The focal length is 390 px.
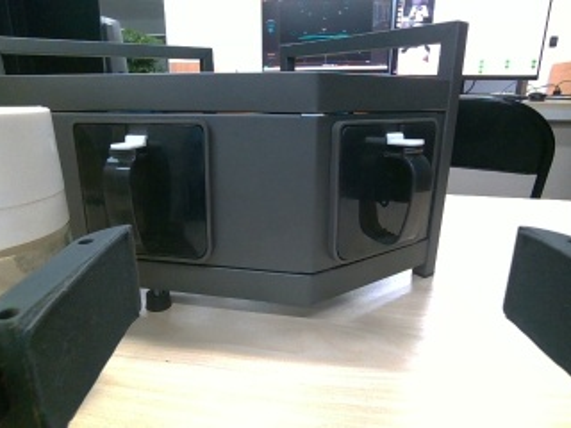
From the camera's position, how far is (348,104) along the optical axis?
0.191 meters

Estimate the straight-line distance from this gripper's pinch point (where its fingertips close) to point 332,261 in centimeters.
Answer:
10.0

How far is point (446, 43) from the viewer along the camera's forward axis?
22.7 centimetres

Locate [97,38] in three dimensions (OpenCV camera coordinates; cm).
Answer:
(-68.3, -63.8, 139.9)

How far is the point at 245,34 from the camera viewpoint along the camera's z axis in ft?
11.681

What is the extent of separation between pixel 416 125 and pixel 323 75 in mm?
70

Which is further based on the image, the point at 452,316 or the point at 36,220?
the point at 452,316

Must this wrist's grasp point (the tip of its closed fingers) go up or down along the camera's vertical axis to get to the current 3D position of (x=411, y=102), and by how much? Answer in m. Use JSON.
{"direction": "up", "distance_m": 0.069}

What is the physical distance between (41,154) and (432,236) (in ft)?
0.749

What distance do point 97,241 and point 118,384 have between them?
11.8 centimetres

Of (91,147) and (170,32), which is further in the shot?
(170,32)

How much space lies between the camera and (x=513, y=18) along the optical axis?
1.604 meters

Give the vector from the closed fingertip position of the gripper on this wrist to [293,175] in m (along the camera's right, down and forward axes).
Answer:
(-0.005, -0.025, 0.078)

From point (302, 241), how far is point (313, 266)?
0.014 metres

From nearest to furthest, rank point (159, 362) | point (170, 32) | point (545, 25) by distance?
point (159, 362) < point (545, 25) < point (170, 32)

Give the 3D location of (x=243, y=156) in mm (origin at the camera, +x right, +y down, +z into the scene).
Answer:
(-21, -29, 195)

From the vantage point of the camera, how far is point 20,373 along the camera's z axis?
0.184ft

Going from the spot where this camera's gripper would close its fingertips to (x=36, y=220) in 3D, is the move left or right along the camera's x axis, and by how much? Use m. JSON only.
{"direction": "left", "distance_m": 0.095}

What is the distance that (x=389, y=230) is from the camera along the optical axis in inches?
8.78

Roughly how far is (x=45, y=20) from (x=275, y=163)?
1.606 metres

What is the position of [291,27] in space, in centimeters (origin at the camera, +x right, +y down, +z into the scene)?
(3.0, -89.8, 186.4)

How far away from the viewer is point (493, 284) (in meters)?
0.267

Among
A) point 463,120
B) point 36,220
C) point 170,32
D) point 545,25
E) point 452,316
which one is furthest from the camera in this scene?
point 170,32

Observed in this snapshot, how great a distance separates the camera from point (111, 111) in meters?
0.207

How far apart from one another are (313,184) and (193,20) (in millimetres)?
4033

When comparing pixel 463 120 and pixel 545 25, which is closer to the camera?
pixel 463 120

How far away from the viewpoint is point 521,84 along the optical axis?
1.684m
